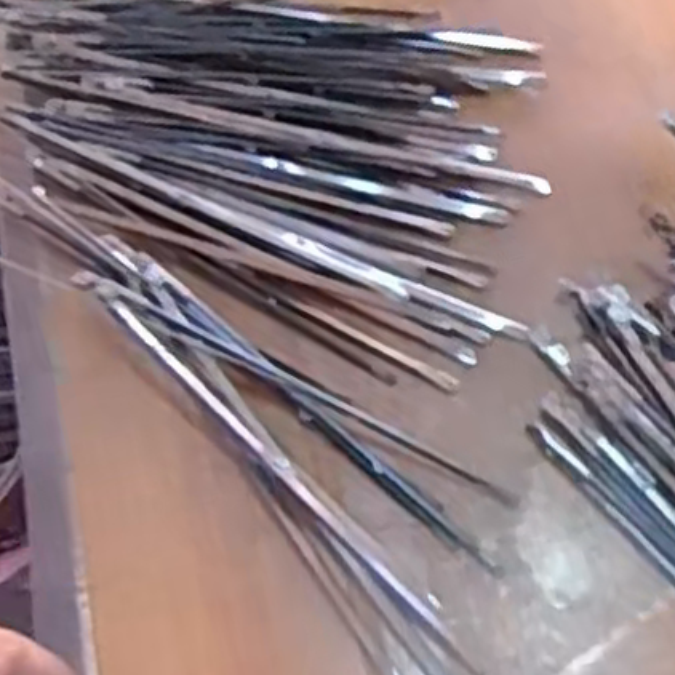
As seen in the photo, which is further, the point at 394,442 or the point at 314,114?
the point at 314,114

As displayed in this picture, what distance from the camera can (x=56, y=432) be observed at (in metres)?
0.407

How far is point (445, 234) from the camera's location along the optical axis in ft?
1.430

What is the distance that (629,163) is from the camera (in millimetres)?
448

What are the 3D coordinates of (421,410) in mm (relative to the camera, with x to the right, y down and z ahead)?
(30, 25, 405)

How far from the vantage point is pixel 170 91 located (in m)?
0.466

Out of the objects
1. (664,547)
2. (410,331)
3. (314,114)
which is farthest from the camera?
(314,114)

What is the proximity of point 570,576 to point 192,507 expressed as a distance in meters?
0.128

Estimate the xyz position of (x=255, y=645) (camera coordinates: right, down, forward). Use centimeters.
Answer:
(-2.5, 9.7, 37.2)

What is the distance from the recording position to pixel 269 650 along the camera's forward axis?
370mm

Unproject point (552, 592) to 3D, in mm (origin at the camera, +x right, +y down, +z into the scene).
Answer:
(70, 82, 370)

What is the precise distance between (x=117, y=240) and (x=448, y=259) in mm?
125

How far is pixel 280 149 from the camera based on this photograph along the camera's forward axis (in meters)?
0.453

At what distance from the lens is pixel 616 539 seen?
37.5 cm

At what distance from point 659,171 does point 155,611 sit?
25.0 cm

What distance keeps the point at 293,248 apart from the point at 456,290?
0.064 metres

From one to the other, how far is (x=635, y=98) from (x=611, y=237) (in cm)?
7.2

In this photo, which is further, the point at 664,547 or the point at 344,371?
the point at 344,371

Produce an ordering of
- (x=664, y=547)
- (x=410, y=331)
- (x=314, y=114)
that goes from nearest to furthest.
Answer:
1. (x=664, y=547)
2. (x=410, y=331)
3. (x=314, y=114)

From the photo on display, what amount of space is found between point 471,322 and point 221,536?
11.6cm

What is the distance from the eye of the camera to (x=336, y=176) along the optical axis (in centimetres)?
44.6

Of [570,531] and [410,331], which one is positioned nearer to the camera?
[570,531]

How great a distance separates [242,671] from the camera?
1.208ft
